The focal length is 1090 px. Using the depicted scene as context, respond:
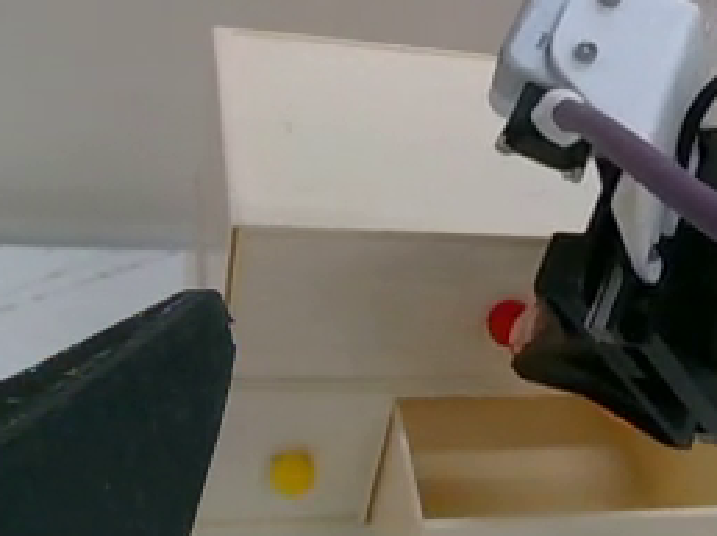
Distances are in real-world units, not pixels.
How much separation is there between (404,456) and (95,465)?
0.34 m

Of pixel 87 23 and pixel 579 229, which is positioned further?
pixel 87 23

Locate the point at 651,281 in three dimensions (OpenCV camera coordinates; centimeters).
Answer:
(8.1, 0.4, 29.4)

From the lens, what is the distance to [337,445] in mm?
471

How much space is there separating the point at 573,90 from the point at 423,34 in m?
0.50

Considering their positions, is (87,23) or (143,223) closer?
(87,23)

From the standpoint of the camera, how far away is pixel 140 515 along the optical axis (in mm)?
127

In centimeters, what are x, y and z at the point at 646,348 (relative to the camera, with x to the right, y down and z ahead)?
(8.1, 2.3, 30.0)

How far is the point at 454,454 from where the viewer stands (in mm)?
488

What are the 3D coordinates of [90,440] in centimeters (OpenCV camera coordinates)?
(-2.5, 1.7, 11.4)

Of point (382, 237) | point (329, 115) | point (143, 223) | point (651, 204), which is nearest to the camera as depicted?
point (651, 204)

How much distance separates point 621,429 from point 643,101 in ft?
0.92

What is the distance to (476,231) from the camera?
41.8cm

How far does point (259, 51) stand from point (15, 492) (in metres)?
0.43

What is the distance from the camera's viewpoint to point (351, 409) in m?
0.46

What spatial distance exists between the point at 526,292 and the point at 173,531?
12.40 inches

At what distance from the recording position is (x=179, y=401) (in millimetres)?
138

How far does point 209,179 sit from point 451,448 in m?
0.16

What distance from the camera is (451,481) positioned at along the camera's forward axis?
19.47 inches

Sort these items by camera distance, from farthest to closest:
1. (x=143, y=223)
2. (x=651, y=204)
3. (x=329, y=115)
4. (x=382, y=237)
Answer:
1. (x=143, y=223)
2. (x=329, y=115)
3. (x=382, y=237)
4. (x=651, y=204)

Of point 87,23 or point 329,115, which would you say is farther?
point 87,23

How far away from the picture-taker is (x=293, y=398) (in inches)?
17.74

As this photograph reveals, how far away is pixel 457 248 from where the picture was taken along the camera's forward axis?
418mm
